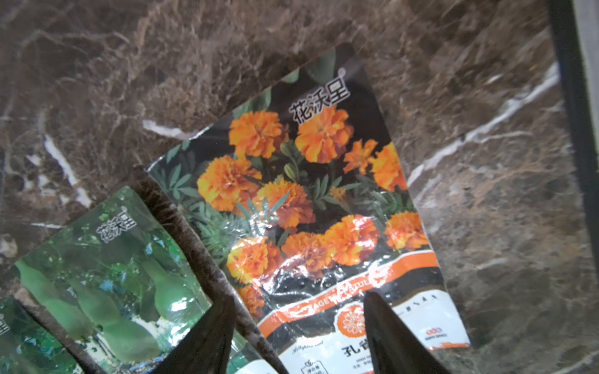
Please estimate the fingertips' distance from the marigold packet at 308,194.
Looks like 5.0 centimeters.
